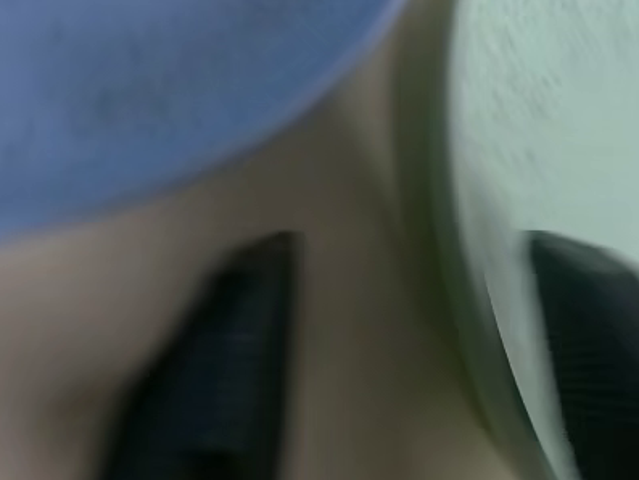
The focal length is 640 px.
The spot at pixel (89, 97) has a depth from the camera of 9.5 cm.
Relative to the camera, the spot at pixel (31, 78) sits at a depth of 9.2 cm.
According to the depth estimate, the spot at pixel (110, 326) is 8.5 cm from the camera.
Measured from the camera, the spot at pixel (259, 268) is 8.8 cm away.
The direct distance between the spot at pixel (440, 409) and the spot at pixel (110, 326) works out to 5.3 cm.
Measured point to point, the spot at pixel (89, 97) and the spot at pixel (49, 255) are 2.5 cm apart.
